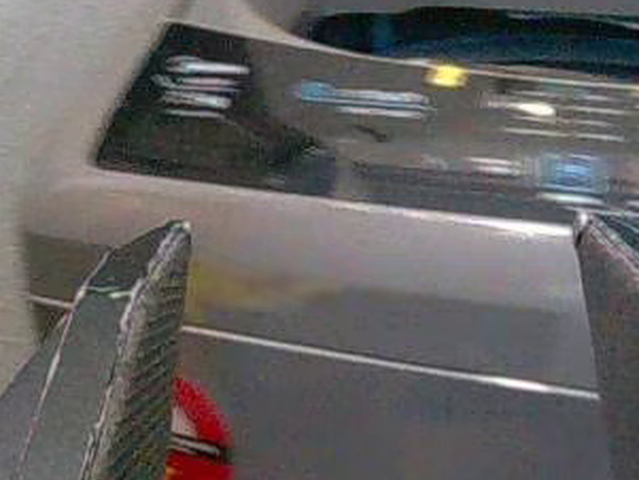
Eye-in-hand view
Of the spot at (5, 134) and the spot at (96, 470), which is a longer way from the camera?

the spot at (5, 134)

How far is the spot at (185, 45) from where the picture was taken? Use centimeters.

37.5 cm

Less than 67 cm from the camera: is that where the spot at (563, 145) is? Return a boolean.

true

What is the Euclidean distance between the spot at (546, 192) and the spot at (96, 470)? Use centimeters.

24.5 cm

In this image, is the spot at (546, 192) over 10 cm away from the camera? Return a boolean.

true

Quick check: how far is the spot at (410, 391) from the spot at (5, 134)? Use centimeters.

33.2 cm

